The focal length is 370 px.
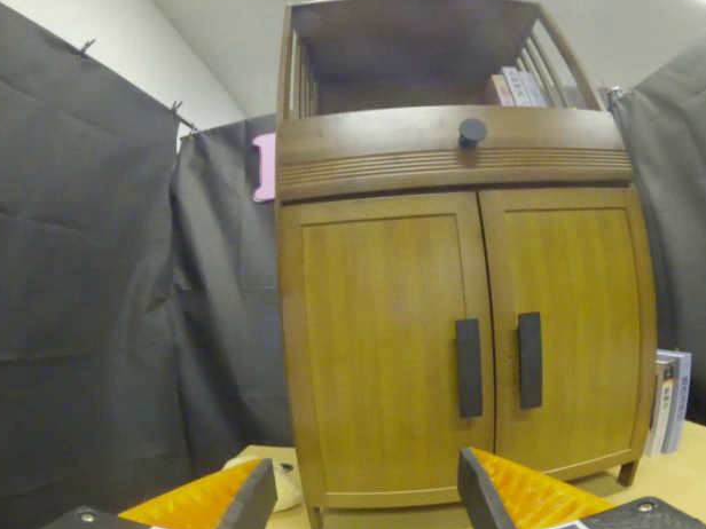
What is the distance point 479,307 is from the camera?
52.7cm

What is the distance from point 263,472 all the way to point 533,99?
1.066m

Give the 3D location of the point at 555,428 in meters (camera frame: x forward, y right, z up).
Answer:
(0.466, 0.323, -0.296)

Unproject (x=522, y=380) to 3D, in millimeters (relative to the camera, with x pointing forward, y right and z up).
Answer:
(468, 245, -190)

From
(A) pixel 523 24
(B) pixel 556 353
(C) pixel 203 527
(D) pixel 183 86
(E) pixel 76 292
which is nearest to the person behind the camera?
(C) pixel 203 527

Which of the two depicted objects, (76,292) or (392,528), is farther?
(76,292)

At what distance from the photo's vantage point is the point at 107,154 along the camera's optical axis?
1222mm

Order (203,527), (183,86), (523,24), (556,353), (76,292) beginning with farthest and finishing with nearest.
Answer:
(183,86) > (76,292) > (523,24) > (556,353) > (203,527)

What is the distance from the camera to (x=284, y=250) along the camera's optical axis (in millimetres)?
557

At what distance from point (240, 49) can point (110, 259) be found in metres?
2.286

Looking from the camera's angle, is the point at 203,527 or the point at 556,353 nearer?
the point at 203,527

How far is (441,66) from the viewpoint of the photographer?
3.188 feet

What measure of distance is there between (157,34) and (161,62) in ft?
0.972

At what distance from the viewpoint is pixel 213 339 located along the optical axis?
4.794 feet

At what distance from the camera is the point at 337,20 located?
2.627 ft

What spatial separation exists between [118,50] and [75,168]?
3.481 feet

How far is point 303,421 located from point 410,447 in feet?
0.572

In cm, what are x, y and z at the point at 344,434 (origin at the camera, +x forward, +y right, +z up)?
(51.1, -1.3, -29.8)

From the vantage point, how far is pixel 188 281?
1.532 m

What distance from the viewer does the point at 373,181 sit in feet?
1.887

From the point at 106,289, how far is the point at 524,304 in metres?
1.322

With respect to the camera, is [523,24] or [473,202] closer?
[473,202]

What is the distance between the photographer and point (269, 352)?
4.747 feet
